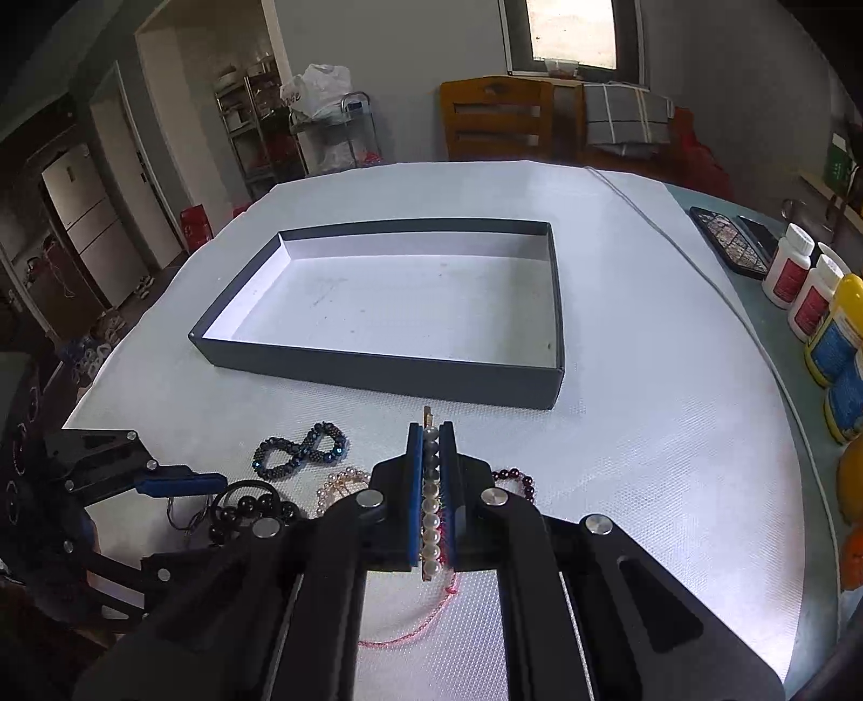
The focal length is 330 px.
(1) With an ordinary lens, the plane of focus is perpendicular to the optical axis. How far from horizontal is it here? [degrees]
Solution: 42°
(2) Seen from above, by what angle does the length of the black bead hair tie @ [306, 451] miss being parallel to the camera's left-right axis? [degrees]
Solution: 18°
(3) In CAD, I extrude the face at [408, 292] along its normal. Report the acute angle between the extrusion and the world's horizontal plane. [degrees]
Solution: 89°
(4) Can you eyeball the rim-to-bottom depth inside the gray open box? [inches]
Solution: 1.5 inches
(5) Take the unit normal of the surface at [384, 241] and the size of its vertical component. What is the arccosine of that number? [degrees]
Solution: 83°
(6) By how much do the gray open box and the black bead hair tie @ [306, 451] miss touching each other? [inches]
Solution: 1.1 inches
